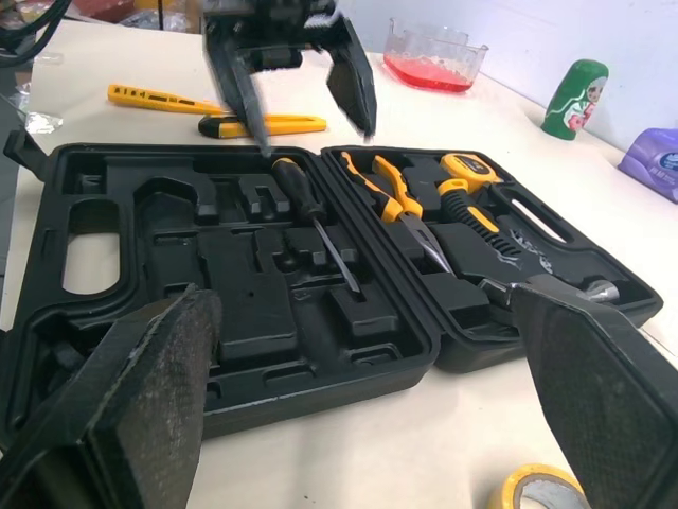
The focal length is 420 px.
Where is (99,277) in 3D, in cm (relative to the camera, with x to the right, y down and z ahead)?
(-13.4, 1.4, 23.7)

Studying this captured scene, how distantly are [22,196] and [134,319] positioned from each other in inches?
11.36

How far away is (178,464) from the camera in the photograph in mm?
69

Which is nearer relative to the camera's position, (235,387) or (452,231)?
(235,387)

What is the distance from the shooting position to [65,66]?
0.473 metres

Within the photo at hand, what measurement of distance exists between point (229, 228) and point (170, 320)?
211mm

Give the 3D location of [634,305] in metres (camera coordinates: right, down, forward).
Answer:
(0.212, 0.038, 0.299)

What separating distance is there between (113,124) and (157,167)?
12.7 cm

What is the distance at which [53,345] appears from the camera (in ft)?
0.601

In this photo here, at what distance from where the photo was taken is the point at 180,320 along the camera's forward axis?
0.075 metres

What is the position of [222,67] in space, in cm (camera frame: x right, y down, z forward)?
(-6.8, -11.0, 25.0)

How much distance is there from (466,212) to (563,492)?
0.208 m

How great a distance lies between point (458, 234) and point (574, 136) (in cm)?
53.6

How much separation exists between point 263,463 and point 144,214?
173mm

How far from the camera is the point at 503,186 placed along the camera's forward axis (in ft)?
1.320

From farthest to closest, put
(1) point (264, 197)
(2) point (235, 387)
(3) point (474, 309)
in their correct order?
(1) point (264, 197), (3) point (474, 309), (2) point (235, 387)

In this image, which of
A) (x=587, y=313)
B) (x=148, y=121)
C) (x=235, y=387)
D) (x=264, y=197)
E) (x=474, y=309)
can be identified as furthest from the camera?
(x=148, y=121)

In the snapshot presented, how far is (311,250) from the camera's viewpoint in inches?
10.20

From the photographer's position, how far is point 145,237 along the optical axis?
25.2 centimetres

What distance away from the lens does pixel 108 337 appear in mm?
67

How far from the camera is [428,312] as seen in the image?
0.233 m

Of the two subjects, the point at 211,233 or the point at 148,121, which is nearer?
the point at 211,233
